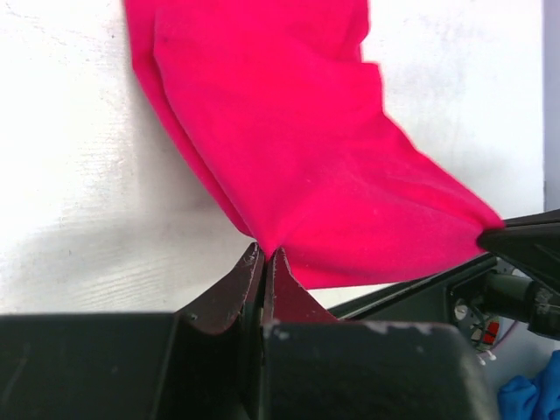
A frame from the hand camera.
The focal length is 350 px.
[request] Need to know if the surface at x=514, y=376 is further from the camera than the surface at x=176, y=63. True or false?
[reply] True
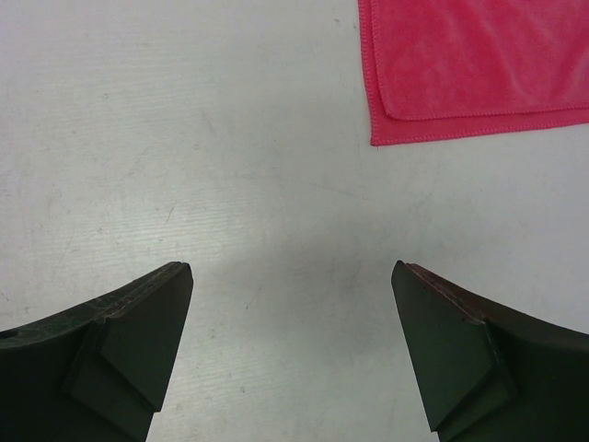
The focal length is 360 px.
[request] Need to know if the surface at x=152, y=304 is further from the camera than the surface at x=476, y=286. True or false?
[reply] False
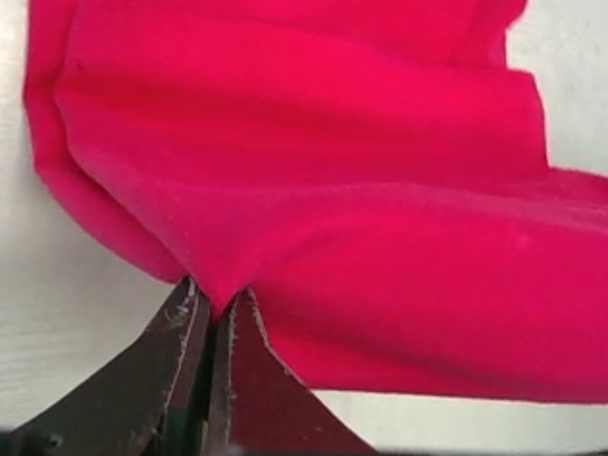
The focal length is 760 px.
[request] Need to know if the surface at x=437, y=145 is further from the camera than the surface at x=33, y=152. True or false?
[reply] True
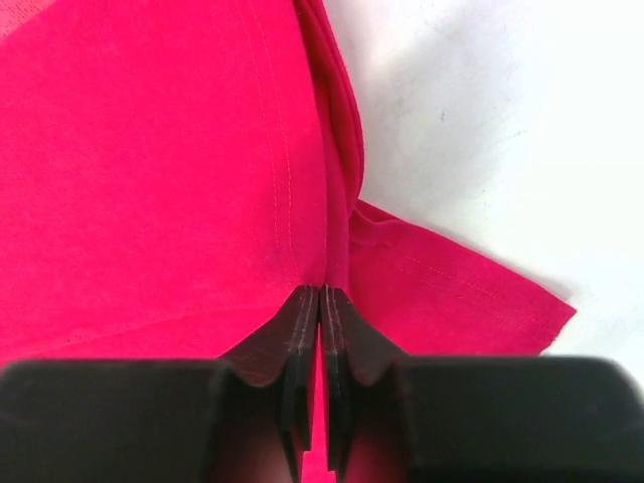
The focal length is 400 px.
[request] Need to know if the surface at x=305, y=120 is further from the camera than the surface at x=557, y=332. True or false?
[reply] False
